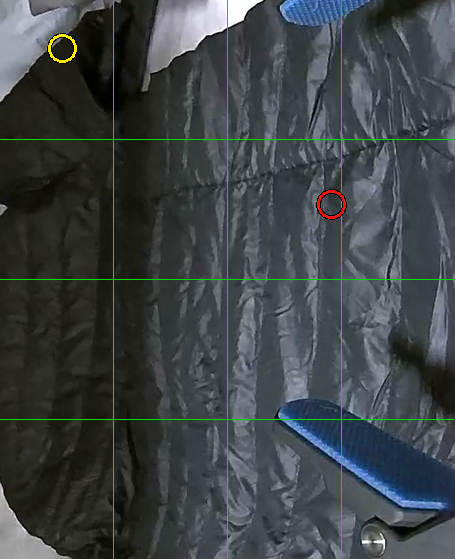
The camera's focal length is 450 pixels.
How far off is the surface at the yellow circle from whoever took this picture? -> 0.425m.
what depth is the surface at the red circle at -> 0.176m.
